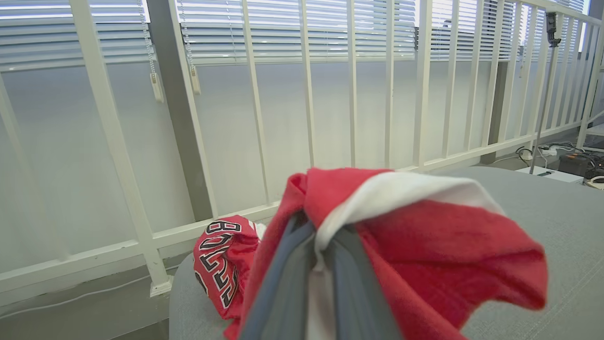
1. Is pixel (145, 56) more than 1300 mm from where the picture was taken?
no
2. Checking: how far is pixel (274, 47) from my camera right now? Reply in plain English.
Roughly 880 mm.
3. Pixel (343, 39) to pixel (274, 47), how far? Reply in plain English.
About 262 mm.
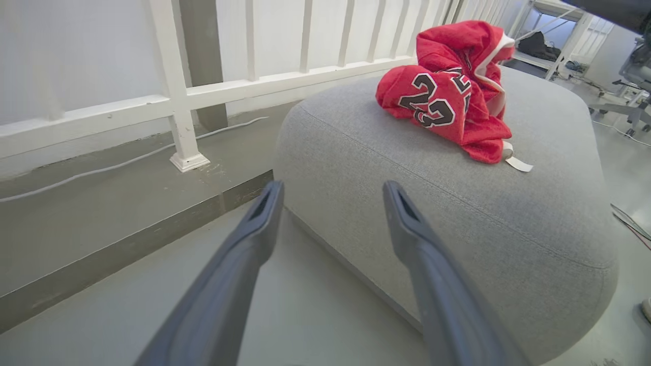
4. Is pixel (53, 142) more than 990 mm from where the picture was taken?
no
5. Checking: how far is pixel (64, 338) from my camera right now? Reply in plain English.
Roughly 374 mm.
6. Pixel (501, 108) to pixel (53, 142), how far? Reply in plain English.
About 724 mm.
